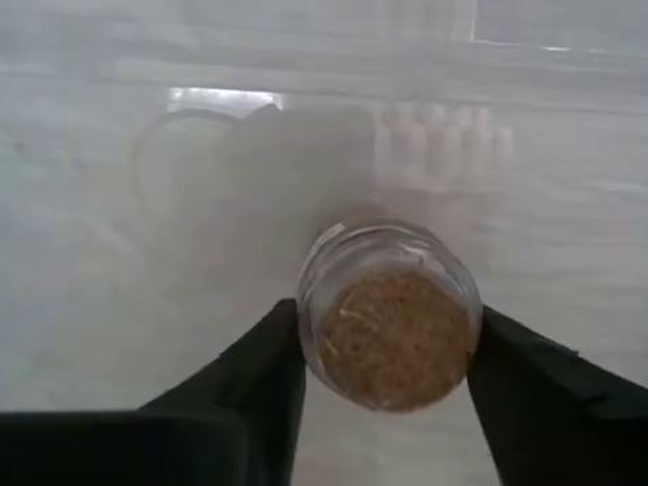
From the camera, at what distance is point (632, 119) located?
13.4 centimetres

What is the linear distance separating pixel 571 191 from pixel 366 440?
111 millimetres

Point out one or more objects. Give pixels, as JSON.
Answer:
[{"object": "cork-topped glass jar", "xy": [389, 315]}]

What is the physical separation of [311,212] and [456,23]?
0.235ft

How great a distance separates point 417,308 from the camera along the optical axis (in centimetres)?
8.5

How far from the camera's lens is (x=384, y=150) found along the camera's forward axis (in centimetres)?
13.6

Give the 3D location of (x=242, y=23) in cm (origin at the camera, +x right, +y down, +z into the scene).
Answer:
(-2.4, -6.4, 12.9)

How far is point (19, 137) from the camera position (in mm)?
136

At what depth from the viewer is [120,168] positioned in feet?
0.451

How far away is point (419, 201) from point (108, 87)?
0.329 feet

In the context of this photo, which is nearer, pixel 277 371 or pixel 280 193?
pixel 277 371

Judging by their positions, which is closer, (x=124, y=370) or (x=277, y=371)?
(x=277, y=371)

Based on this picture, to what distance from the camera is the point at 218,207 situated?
14.0 centimetres

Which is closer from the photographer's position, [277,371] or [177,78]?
[277,371]

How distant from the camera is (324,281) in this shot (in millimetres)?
90

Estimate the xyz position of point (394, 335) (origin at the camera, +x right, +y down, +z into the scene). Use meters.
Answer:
(0.014, 0.018, 0.085)

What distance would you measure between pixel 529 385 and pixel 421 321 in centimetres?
2.2

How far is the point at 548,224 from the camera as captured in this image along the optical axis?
14.1 cm
